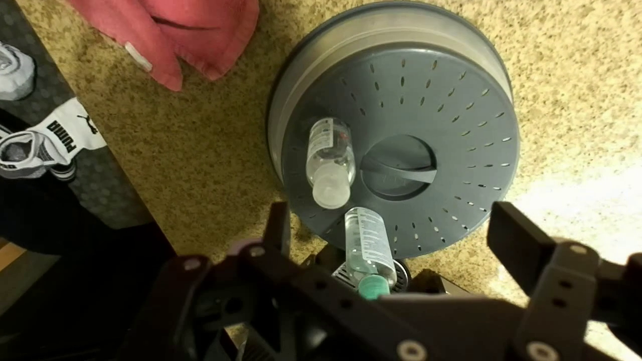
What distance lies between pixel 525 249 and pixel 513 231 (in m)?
0.010

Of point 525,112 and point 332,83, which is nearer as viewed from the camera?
point 332,83

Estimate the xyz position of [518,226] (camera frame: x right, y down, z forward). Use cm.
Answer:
(7.3, 1.7, 13.7)

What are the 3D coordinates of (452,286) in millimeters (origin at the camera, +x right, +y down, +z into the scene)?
(161, 131, 458)

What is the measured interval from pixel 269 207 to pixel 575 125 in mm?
351

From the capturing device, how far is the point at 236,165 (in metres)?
0.422

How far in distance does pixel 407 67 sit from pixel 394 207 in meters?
0.129

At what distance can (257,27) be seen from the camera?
0.352 meters

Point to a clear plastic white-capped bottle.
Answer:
(331,160)

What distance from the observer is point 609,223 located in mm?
450

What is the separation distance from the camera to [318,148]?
0.831ft

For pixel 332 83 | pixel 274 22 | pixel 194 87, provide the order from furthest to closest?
pixel 194 87 → pixel 274 22 → pixel 332 83

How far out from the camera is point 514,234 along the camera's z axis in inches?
5.50

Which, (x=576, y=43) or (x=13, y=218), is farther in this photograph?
(x=13, y=218)

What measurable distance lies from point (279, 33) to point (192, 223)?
0.254m

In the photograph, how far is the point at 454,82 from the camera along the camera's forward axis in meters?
0.290

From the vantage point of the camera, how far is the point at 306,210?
350 mm

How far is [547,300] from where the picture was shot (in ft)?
0.288

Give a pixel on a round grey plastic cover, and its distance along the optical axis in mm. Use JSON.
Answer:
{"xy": [441, 130], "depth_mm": 309}
